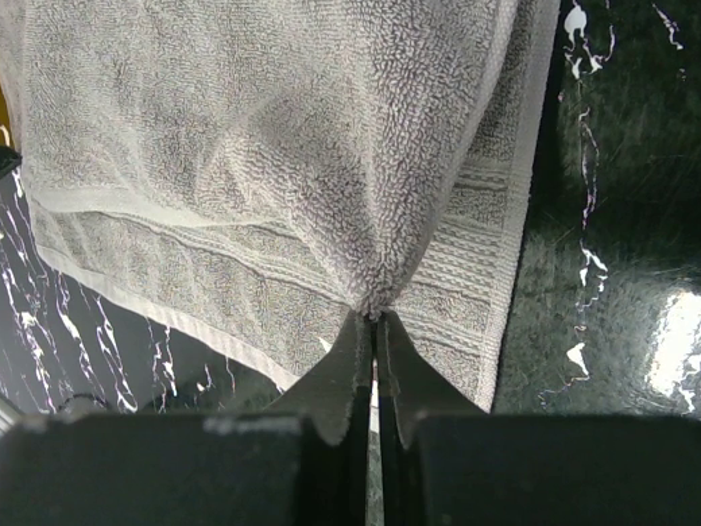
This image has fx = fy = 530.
Input: How far from the camera would you say pixel (259, 93) is?
Output: about 20.6cm
Input: Tell me how far into the scene pixel (161, 213) sits, measured from the camera.
Output: about 28.5cm
Input: What distance is pixel (208, 290) from the camera at?
Output: about 29.1cm
